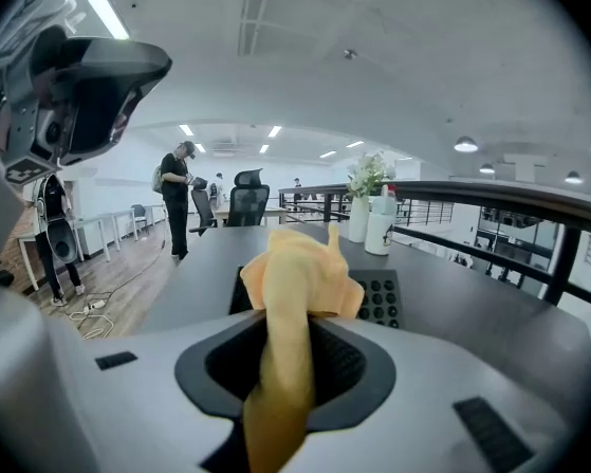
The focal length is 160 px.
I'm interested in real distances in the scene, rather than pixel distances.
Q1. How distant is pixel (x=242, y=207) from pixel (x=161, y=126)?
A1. ~238 centimetres

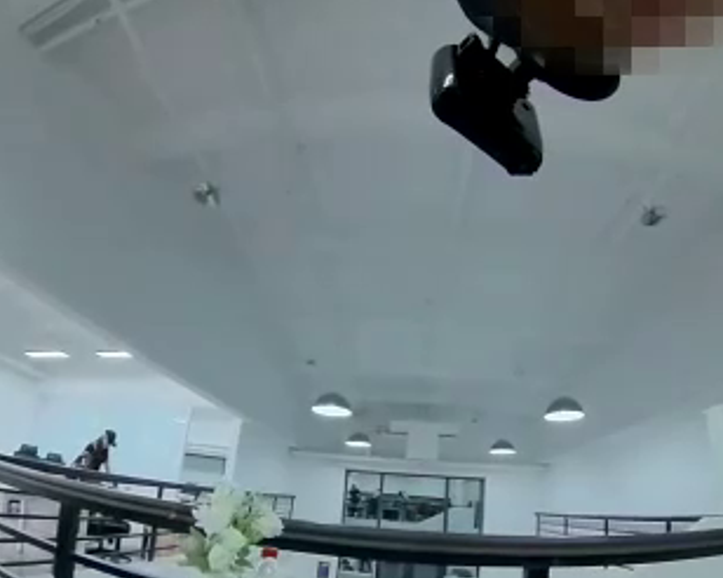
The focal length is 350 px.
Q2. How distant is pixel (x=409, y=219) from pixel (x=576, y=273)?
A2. ~181 centimetres

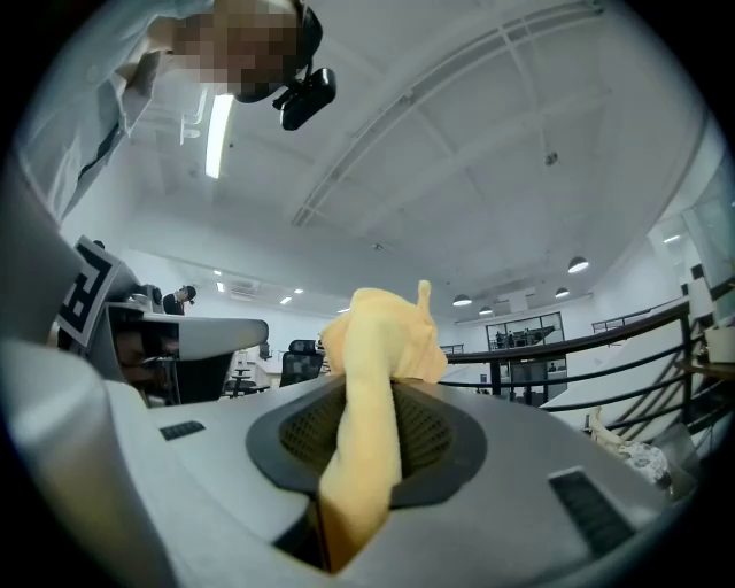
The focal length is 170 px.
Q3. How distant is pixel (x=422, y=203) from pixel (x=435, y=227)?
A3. ~79 centimetres

